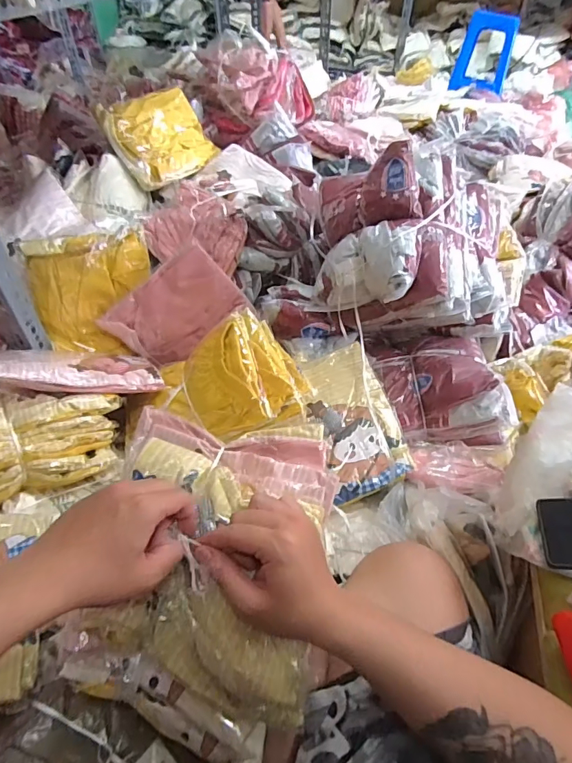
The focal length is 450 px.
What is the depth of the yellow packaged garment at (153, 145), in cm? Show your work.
Opposite edges: (135, 97), (185, 178)
Real size ≈ 23.2 cm
Size in pixels = √((185 − 135)² + (178 − 97)²) = 95 px
Depth = focal length × real size ÷ size in pixels = 450 × 23.2 ÷ 95 = 109.9 cm
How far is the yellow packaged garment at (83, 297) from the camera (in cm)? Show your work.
Opposite edges: (25, 270), (151, 270)
Real size ≈ 23.7 cm
Size in pixels = 151 − 25 = 126 px
Depth = focal length × real size ÷ size in pixels = 450 × 23.7 ÷ 126 = 84.6 cm
